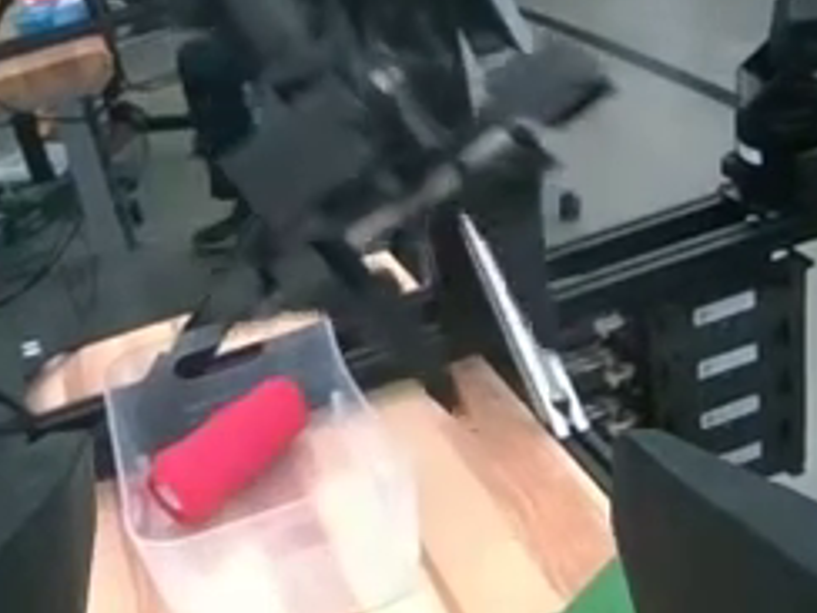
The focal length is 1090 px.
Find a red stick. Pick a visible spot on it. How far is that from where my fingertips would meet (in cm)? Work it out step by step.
Where the fingertips would meet: at (372, 481), depth ≈ 11.0 cm
Red stick: at (226, 443), depth ≈ 62.8 cm
Forward = object depth − fingertip depth = 62.8 − 11.0 = 51.8 cm
Right of the fingertips ≈ -3.7 cm
Down from the fingertips ≈ 6.9 cm
Straight-line distance = √(forward² + right² + down²) = √(51.8² + (-3.7)² + 6.9²) = 52.4 cm
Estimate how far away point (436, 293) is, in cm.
72.2
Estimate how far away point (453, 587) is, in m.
0.539
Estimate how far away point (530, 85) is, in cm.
39.5
